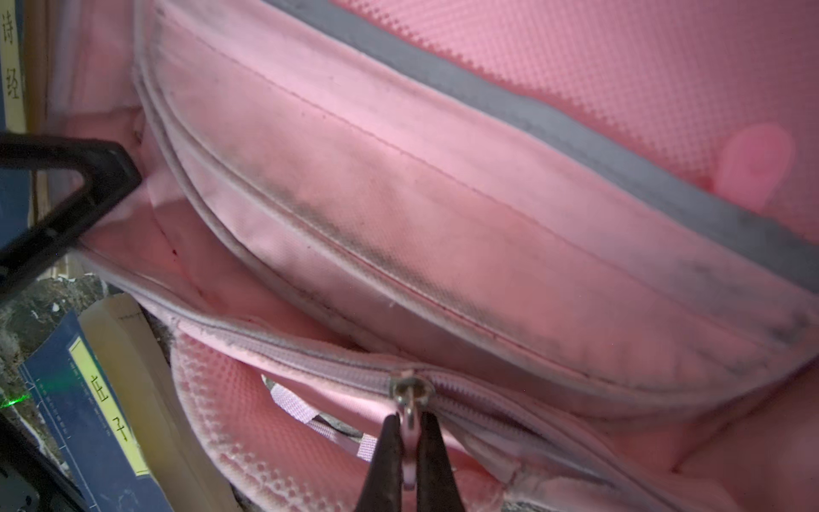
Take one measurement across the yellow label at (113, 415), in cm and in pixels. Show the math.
Real size ≈ 9.3 cm
Endpoints: (74, 342), (145, 474)
Size in pixels = sqrt((145 - 74)^2 + (474 - 342)^2) = 150 px
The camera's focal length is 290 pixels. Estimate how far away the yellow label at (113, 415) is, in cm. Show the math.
Depth = focal length * real size / size in pixels = 290 * 9.3 / 150 = 18.0 cm
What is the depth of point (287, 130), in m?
0.08
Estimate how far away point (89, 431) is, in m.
0.21
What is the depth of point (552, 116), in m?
0.06
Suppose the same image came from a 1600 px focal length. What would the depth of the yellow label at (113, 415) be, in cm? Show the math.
Depth = focal length * real size / size in pixels = 1600 * 9.3 / 150 = 99.2 cm
